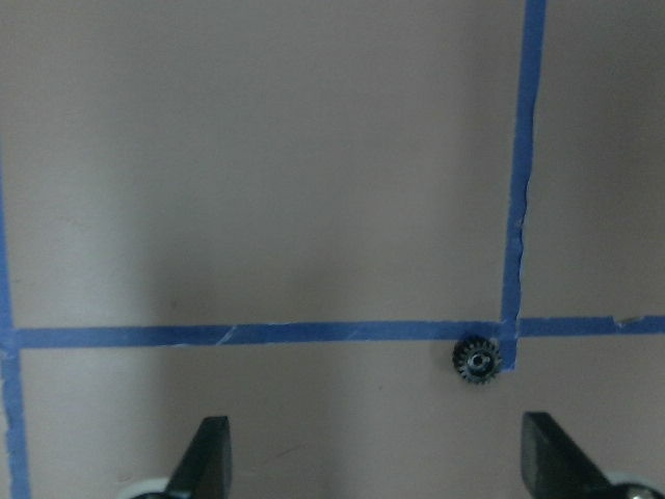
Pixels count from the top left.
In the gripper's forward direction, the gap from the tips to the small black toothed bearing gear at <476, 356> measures 0.078 m.
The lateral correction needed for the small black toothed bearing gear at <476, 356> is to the right.
